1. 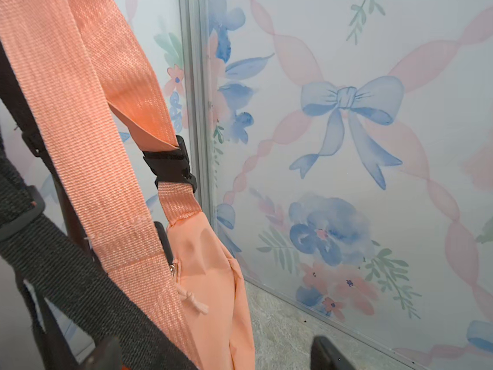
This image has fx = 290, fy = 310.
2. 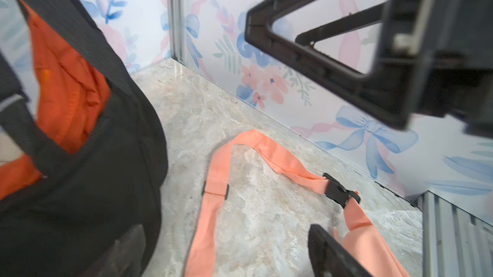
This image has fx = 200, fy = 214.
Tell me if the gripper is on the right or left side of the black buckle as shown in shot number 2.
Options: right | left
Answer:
left
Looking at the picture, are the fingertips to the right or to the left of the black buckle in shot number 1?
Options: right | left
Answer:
right
